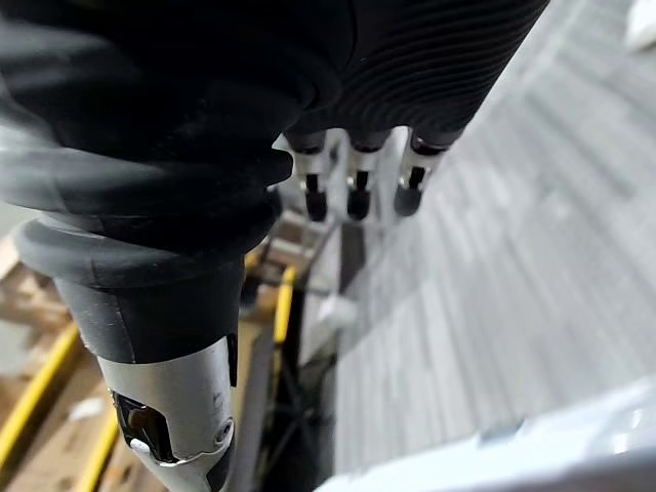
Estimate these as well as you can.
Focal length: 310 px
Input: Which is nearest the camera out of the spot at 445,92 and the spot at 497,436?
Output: the spot at 445,92
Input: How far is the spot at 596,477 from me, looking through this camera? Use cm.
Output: 12.8 cm
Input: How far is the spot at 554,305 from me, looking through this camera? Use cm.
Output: 68.4 cm
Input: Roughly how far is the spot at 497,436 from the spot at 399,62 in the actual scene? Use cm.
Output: 21.4 cm
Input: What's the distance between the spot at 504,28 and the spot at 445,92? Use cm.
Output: 1.8 cm
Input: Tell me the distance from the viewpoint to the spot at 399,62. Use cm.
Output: 7.3 cm
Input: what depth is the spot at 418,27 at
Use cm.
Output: 6.5 cm
